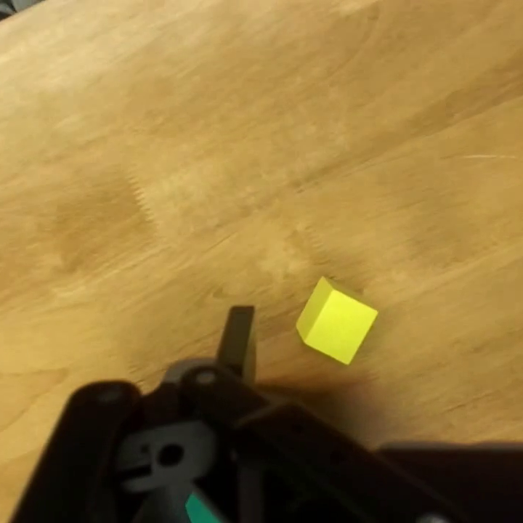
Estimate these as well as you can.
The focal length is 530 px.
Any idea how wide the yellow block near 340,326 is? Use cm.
3.8cm

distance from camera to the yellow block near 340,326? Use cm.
Roughly 28.6cm.

